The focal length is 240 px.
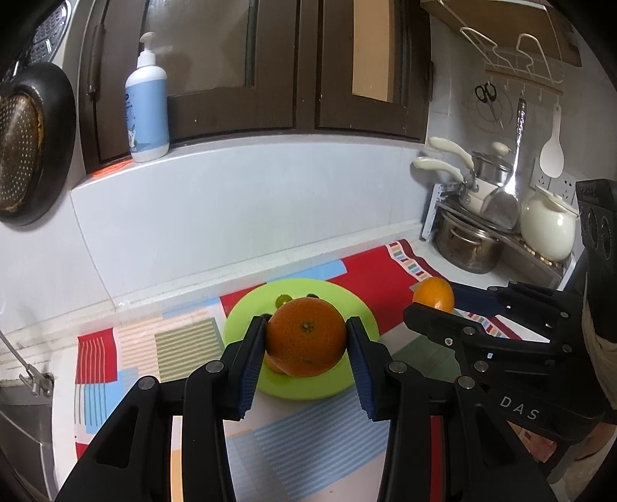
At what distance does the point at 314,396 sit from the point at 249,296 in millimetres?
190

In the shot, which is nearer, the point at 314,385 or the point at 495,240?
the point at 314,385

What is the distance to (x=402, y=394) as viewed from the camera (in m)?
0.062

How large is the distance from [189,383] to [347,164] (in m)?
0.395

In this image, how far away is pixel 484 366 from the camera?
73 mm

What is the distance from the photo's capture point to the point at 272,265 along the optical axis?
402 mm

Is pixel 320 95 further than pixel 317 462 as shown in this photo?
Yes

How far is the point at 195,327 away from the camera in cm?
32.5

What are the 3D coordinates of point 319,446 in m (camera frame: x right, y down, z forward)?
(0.015, 0.199, 0.199)

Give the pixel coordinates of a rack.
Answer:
(512, 239)

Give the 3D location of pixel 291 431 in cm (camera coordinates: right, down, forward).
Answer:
(-1.6, 18.8, 21.4)

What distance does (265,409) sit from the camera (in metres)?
0.235

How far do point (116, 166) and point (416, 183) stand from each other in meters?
0.590

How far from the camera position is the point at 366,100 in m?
0.392

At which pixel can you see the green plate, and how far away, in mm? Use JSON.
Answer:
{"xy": [358, 306], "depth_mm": 360}

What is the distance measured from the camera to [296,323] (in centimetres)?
10.3

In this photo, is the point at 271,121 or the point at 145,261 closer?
the point at 145,261

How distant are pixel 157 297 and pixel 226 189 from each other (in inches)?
7.95

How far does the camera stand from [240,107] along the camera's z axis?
0.996 feet
